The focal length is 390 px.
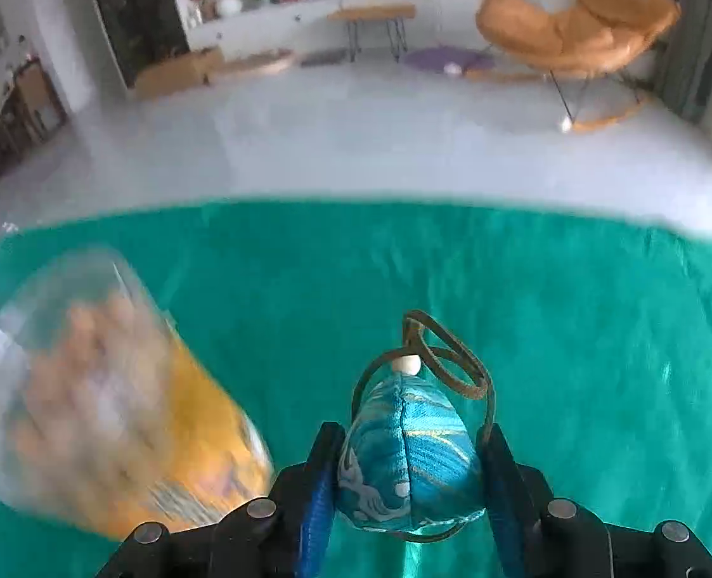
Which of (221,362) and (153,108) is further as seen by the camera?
(153,108)

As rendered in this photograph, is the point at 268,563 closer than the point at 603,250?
Yes

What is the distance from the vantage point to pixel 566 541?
55 millimetres

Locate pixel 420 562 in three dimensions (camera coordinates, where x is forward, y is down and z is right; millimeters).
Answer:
(171, 146, 30)

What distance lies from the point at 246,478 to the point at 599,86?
8.138 ft

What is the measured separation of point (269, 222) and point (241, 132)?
1643mm

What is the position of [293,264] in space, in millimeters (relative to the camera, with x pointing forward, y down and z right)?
(320, -20, -51)

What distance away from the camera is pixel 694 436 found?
0.18 meters

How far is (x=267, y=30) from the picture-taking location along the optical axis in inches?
87.83

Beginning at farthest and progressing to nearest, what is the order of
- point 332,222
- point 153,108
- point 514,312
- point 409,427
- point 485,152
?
point 153,108 → point 485,152 → point 332,222 → point 514,312 → point 409,427

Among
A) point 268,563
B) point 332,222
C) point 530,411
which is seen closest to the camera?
point 268,563

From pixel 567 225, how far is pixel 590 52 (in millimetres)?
1305

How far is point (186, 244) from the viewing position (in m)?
0.37

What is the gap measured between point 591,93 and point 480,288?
2.13 meters

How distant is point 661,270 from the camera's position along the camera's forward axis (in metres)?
0.26

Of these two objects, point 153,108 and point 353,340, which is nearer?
point 353,340

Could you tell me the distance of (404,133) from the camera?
1.54 meters

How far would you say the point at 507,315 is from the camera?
10.26 inches

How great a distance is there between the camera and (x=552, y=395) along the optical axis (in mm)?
218

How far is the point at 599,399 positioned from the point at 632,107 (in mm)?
2199

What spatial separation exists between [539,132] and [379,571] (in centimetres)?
171.6

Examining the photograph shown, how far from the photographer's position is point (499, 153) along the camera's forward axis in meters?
1.39

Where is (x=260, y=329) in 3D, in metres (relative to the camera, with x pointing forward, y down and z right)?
(0.285, 0.029, -0.072)
